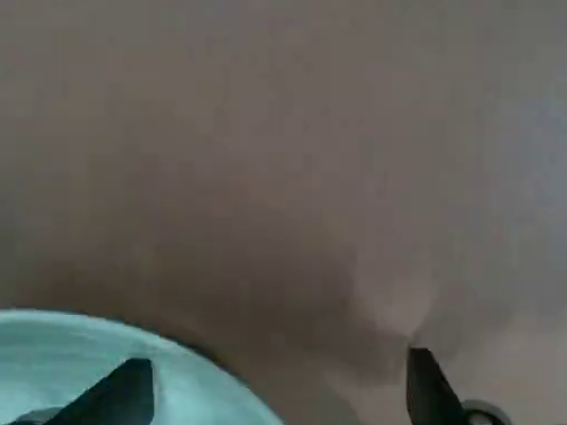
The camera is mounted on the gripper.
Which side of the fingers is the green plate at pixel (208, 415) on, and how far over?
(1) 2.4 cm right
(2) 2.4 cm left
2
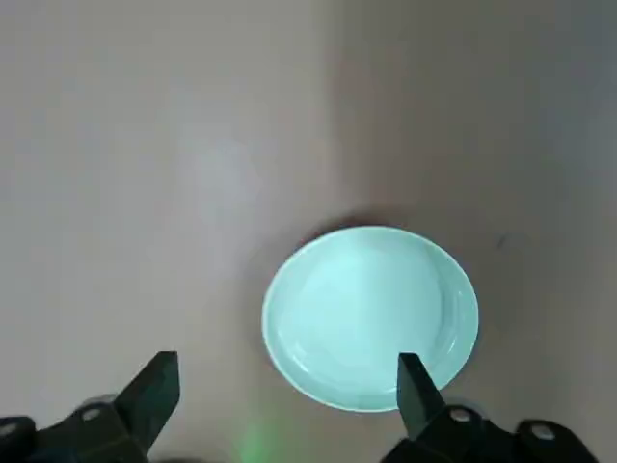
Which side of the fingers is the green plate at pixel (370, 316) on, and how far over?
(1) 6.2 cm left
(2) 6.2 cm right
2
